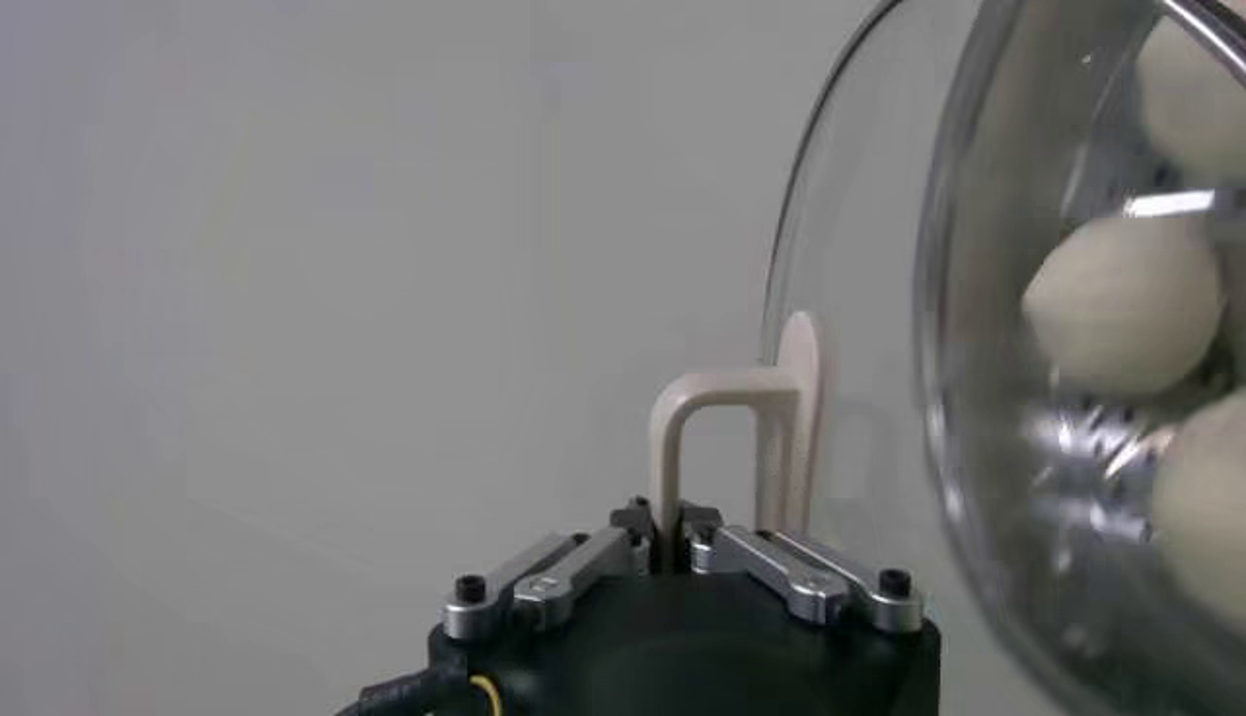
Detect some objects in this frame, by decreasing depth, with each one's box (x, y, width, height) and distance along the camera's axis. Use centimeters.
white egg: [1022, 216, 201, 179]; 25.0 cm
white egg: [1137, 19, 109, 162]; 21.0 cm

